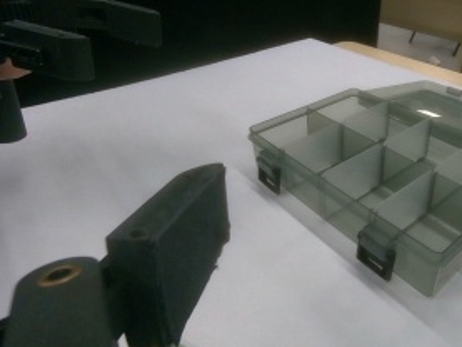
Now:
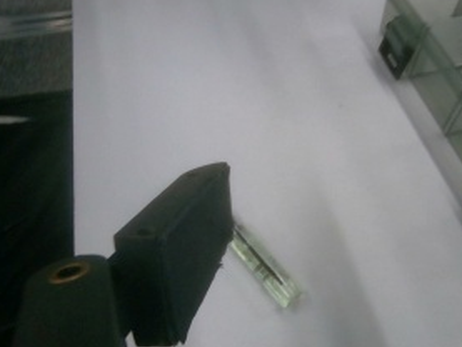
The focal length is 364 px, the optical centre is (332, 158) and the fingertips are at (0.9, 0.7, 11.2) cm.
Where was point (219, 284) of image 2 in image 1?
out of view
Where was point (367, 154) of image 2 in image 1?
[269, 254]
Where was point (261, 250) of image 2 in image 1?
out of view
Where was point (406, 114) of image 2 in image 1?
[292, 216]
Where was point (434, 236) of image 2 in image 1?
[336, 292]
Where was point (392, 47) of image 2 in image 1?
[266, 173]
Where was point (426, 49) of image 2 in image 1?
[288, 166]
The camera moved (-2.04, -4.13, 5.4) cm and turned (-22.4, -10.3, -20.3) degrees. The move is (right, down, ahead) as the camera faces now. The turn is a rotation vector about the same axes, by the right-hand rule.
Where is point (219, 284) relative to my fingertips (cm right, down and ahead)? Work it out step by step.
Same point in image 1: out of view, so can't triangulate
Estimated depth: about 15.8 cm
Right of the camera = (x - centre x) * depth / focal length = (219 - 332) * 15.8 / 364 = -4.9 cm
Down from the camera = (y - centre y) * depth / focal length = (284 - 158) * 15.8 / 364 = 5.5 cm
From the fingertips = (right, down, depth) - fingertips = (-4.9, 5.5, 15.8) - (0.9, 0.7, 11.2) = (-5.8, 4.8, 4.6) cm
If I closed now, would that point be between the fingertips? no
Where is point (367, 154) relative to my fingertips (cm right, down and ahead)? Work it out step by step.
Same point in image 1: (269, 254)
Lens distortion: small
Corrected for the turn = (269, 254) rotated by (22.4, 10.3, 20.3) degrees = (332, 96)
Shift in y = 96 - 154 = -58 px
Pixels from centre = 96 - 158 = -62 px
Depth = (focal length * move down - pixels from centre * move ahead) / shift = (364 * (-4.13) - (-62) * 5.4) / (-58) = (-1503.32 - (-334.8)) / (-58) = -1168.52 / (-58) = 20.1 cm
Right of the camera = (x - centre x) * depth / focal length = (367 - 332) * 20.1 / 364 = 1.9 cm
Down from the camera = (y - centre y) * depth / focal length = (154 - 158) * 20.1 / 364 = -0.2 cm
From the fingertips = (right, down, depth) - fingertips = (1.9, -0.2, 20.1) - (0.9, 0.7, 11.2) = (1.0, -0.9, 8.9) cm
If I closed now, would that point be between the fingertips? no
